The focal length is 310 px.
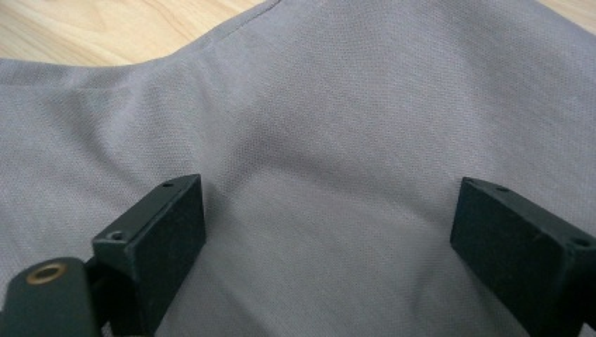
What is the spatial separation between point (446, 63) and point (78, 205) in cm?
11.8

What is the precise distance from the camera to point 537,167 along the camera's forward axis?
0.283 feet

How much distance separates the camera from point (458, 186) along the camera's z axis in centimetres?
8.7

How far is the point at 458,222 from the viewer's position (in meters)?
0.084

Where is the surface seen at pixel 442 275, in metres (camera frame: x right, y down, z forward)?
(0.040, 0.030, 0.084)

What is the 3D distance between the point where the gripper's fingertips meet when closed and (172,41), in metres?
0.107

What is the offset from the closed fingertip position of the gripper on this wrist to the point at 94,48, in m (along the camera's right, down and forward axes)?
(-0.108, -0.065, 0.036)

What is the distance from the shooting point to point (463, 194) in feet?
0.270

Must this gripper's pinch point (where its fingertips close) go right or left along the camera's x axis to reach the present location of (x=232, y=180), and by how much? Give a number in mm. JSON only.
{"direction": "left", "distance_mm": 28}

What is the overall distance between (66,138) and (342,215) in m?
0.091

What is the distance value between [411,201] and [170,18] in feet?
0.497

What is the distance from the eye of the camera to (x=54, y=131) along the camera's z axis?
98mm

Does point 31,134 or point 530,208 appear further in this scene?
point 31,134

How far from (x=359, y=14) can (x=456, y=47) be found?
0.032 metres

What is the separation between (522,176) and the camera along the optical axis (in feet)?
0.283

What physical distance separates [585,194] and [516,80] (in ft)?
0.121

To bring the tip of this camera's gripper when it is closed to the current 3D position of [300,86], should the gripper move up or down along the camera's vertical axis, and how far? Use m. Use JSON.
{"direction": "up", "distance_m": 0.031}

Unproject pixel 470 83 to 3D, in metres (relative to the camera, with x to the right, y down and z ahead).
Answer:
(0.052, -0.026, 0.091)

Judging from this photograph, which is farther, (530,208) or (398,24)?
(398,24)

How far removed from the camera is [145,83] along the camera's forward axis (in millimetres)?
98

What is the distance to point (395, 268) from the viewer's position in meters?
0.085

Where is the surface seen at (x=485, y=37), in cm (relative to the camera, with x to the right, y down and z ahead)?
(5.7, -4.0, 9.2)

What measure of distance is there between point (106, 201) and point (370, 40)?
0.306 ft

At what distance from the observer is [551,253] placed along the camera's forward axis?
2.40 inches
